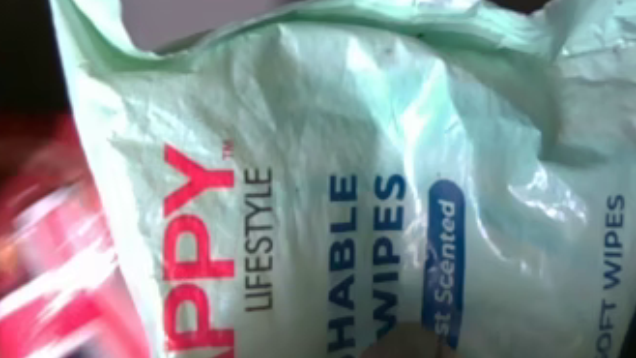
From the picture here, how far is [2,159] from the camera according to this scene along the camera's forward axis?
10.2cm

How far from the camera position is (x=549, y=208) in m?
0.067

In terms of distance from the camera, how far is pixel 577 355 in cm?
6.8

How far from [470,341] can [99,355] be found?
0.058 meters

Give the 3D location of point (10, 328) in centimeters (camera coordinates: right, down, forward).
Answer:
(-4.6, 2.2, 10.1)

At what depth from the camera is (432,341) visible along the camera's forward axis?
7.0cm

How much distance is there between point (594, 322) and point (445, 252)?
0.019 m

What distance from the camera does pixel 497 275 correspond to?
6.8 cm

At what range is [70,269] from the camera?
96 millimetres

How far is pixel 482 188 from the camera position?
2.65 inches

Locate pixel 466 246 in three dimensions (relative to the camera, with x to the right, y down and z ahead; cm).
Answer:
(1.6, 0.7, 6.8)

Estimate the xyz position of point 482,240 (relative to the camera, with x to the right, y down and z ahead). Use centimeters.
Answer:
(1.8, 0.7, 6.8)

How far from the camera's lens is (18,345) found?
10.2cm

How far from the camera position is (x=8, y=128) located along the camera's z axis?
0.105 metres
